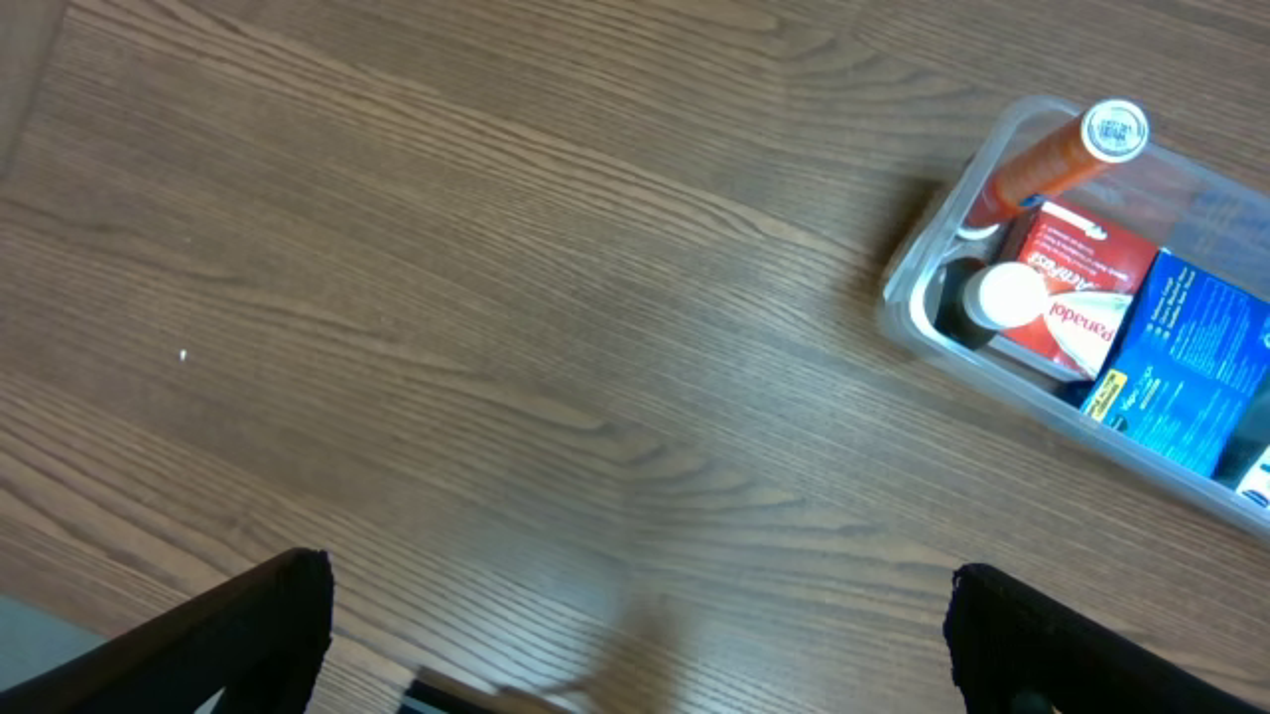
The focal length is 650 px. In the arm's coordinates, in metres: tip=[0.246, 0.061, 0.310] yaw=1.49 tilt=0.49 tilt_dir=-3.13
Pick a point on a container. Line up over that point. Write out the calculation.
Container: at (1171, 199)
Spot straight below the gripper: (658, 427)
Error right in the image ≈ 0.268 m
Error up in the image ≈ 0.128 m
Image right, in the arm's axes = (cos(yaw), sin(yaw)) = (cos(1.49), sin(1.49)) = (0.081, 0.997)
Image up, in the arm's axes = (-sin(yaw), cos(yaw)) = (-0.997, 0.081)
Move = error right × image right + error up × image up = 0.268 × (0.081, 0.997) + 0.128 × (-0.997, 0.081) = (-0.106, 0.278) m
Target = tip + move = (0.246, 0.061) + (-0.106, 0.278) = (0.140, 0.339) m
Length of the move = √((-0.106)² + 0.278²) = 0.298 m
Lined up to begin with (within 0.02 m)? 0.298 ≥ 0.02, so no
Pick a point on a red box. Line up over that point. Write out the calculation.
Red box: at (1092, 256)
Spot straight below the gripper: (658, 427)
Error right in the image ≈ 0.247 m
Error up in the image ≈ 0.104 m
Image right, in the arm's axes = (cos(yaw), sin(yaw)) = (cos(1.49), sin(1.49)) = (0.081, 0.997)
Image up, in the arm's axes = (-sin(yaw), cos(yaw)) = (-0.997, 0.081)
Move = error right × image right + error up × image up = 0.247 × (0.081, 0.997) + 0.104 × (-0.997, 0.081) = (-0.084, 0.255) m
Target = tip + move = (0.246, 0.061) + (-0.084, 0.255) = (0.162, 0.316) m
Length of the move = √((-0.084)² + 0.255²) = 0.268 m
Lined up to begin with (within 0.02 m)? 0.268 ≥ 0.02, so no
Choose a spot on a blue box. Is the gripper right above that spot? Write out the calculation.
Blue box: at (1183, 373)
Spot straight below the gripper: (658, 427)
Error right in the image ≈ 0.295 m
Error up in the image ≈ 0.038 m
Image right, in the arm's axes = (cos(yaw), sin(yaw)) = (cos(1.49), sin(1.49)) = (0.081, 0.997)
Image up, in the arm's axes = (-sin(yaw), cos(yaw)) = (-0.997, 0.081)
Move = error right × image right + error up × image up = 0.295 × (0.081, 0.997) + 0.038 × (-0.997, 0.081) = (-0.014, 0.297) m
Target = tip + move = (0.246, 0.061) + (-0.014, 0.297) = (0.232, 0.358) m
Length of the move = √((-0.014)² + 0.297²) = 0.297 m
Lined up (within 0.02 m)? 0.297 ≥ 0.02, so no
